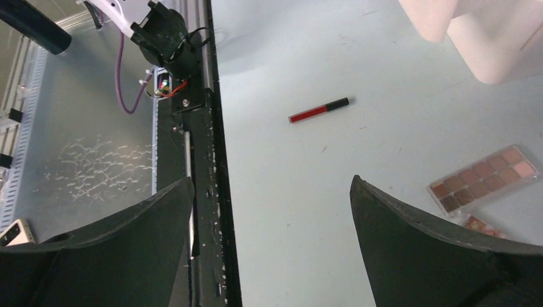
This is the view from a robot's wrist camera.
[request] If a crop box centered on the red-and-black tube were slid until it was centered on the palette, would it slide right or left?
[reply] Right.
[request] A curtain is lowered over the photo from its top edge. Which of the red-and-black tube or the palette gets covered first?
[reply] The red-and-black tube.
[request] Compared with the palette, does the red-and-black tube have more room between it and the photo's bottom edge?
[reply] Yes.
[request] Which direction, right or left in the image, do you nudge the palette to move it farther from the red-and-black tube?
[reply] Right.
